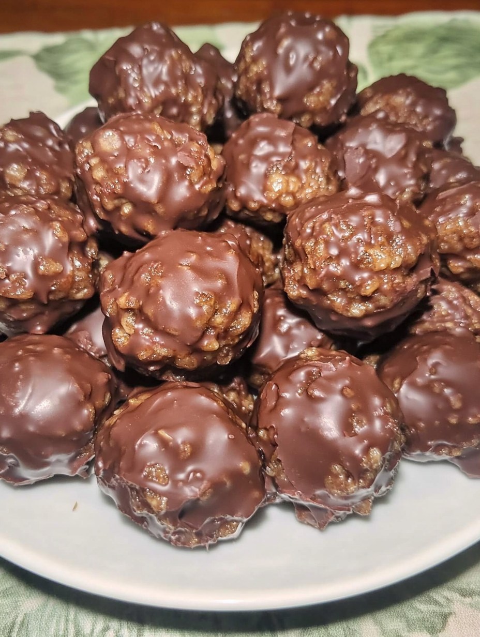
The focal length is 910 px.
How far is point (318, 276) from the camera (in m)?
0.22
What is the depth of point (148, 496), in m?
0.21
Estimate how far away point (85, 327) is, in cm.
23.9
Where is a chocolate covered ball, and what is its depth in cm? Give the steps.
Pixel: (328, 434)
Endpoints: (314, 349), (341, 518)
Span in pixels = √((341 - 314)² + (518 - 349)²) = 171 px
Actual span ≈ 4.1 cm
Distance = focal length × actual span / span in pixels = 910 × 4.1 / 171 = 21.8 cm
